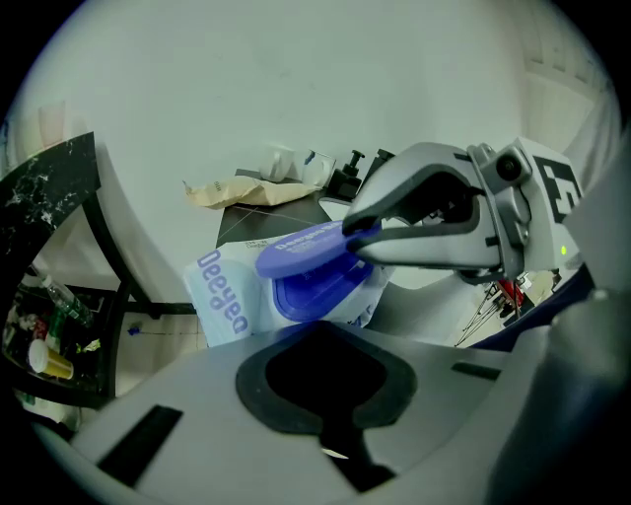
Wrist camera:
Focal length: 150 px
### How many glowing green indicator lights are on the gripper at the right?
One

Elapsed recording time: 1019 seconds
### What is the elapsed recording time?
The elapsed recording time is 1019 seconds.

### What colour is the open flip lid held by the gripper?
Blue

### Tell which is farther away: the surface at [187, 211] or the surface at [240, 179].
the surface at [187, 211]

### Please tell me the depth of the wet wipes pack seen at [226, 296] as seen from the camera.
~9.4 cm

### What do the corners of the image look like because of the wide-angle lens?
Dark and rounded off

